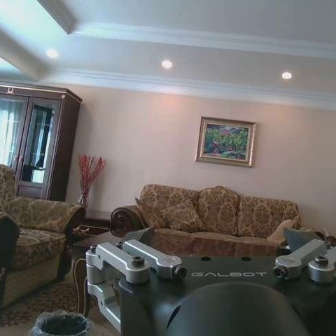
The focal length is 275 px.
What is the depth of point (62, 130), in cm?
357.1
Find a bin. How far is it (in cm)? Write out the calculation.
Position in the image: (60, 323)
Edge pixels: (34, 323), (86, 323)
Size in pixels = 86 − 34 = 52 px
Actual size ≈ 21.3 cm
Distance from the camera = focal length × actual size / size in pixels = 275 × 21.3 / 52 = 112.6 cm
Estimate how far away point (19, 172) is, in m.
3.448
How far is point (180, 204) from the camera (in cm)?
340.5
